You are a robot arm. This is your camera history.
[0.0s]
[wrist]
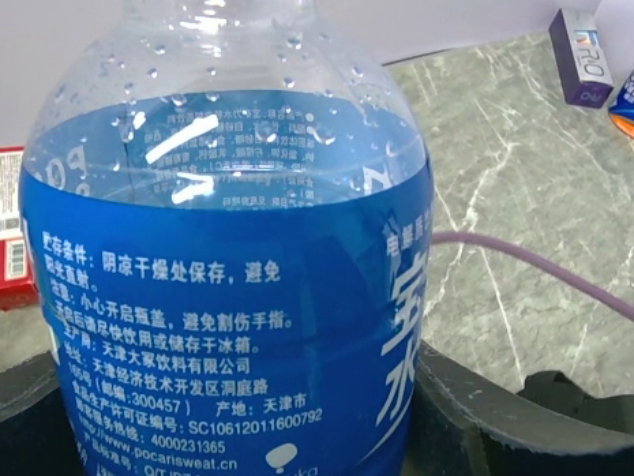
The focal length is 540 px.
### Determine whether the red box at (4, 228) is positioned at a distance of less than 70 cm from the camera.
yes

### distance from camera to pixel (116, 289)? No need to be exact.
approximately 6 cm

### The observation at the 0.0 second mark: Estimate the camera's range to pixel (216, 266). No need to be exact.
approximately 6 cm

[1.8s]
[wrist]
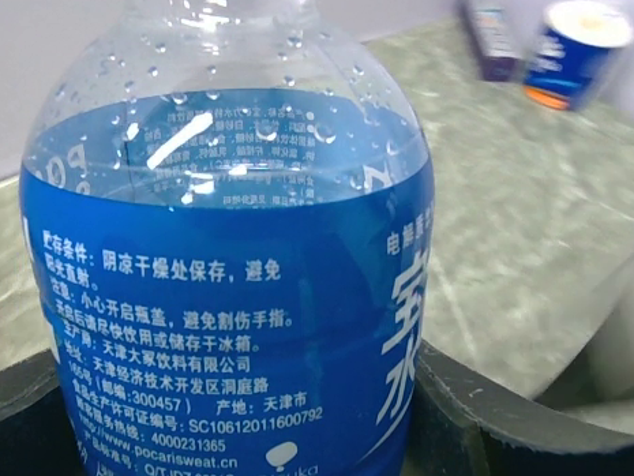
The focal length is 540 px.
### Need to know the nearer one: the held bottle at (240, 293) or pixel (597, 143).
the held bottle at (240, 293)

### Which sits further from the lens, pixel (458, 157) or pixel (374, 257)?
pixel (458, 157)

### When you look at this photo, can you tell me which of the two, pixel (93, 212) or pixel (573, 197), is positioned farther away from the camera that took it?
pixel (573, 197)

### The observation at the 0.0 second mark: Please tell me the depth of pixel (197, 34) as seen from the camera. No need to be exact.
approximately 7 cm

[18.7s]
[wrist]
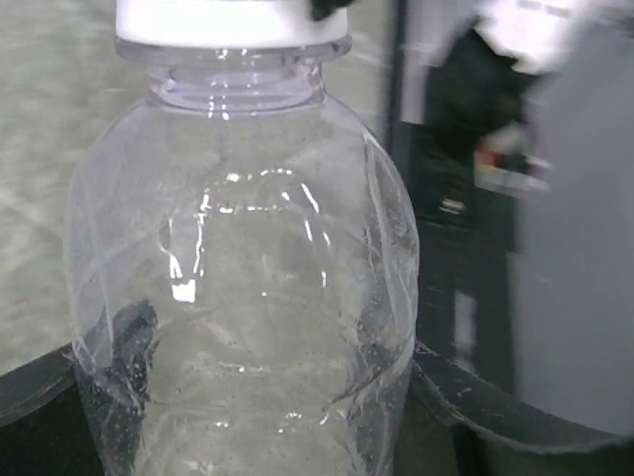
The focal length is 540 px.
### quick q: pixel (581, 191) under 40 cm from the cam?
no

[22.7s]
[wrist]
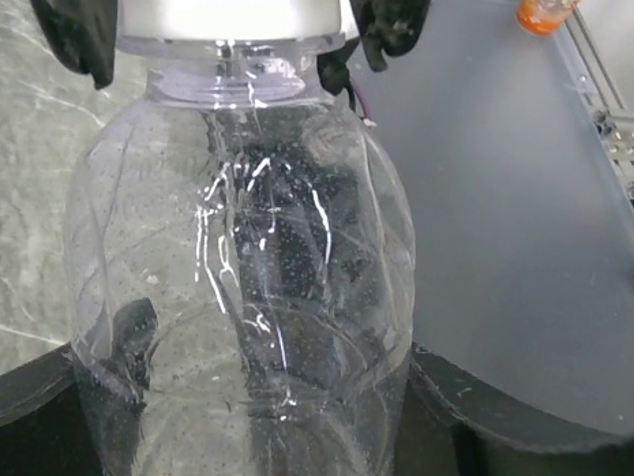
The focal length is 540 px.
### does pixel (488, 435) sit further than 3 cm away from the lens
yes

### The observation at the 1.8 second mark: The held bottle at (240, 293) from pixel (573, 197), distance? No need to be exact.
approximately 69 cm

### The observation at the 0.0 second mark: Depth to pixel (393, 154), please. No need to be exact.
approximately 7 cm

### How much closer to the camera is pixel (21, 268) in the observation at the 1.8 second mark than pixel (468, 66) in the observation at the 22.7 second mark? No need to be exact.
19 cm

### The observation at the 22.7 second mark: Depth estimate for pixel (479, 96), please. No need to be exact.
approximately 72 cm

